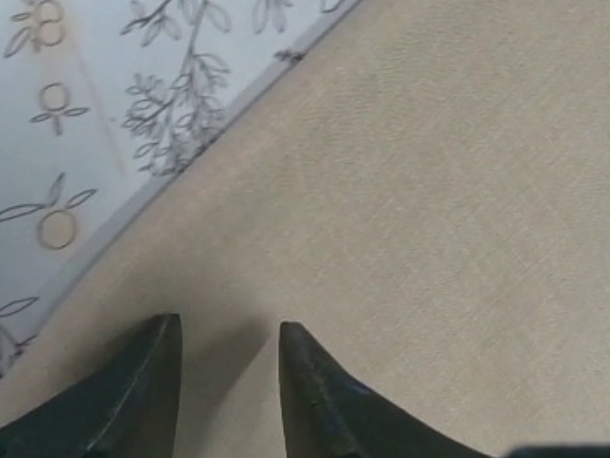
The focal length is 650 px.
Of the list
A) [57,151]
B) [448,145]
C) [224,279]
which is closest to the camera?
[57,151]

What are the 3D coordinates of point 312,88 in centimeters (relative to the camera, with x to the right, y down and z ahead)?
(0.1, -3.3, 15.5)

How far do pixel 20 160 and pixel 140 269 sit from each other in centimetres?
3.5

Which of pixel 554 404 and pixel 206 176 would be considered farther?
pixel 554 404

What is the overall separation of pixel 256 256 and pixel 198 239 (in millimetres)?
15

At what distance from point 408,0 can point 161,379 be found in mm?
108

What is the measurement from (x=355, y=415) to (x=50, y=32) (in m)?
0.096

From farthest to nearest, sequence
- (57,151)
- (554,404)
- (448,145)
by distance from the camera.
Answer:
(554,404) > (448,145) > (57,151)

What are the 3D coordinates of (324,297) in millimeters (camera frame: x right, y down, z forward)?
(5, 17, 166)

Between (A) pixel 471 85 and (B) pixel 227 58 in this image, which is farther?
(A) pixel 471 85

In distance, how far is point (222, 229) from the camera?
5.94 inches

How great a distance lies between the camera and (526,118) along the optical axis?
0.184m

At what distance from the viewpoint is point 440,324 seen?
183 millimetres

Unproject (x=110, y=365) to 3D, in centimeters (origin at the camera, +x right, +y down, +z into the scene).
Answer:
(-3.3, 2.3, 10.7)

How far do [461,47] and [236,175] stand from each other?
0.068 meters

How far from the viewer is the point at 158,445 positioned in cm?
10.1

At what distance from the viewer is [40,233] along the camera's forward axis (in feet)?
0.437

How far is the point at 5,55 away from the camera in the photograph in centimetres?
12.5

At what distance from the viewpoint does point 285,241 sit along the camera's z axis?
0.520 feet

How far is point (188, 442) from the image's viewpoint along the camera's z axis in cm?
15.6

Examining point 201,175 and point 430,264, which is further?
point 430,264

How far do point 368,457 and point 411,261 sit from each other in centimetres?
10.6

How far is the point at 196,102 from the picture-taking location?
0.144m
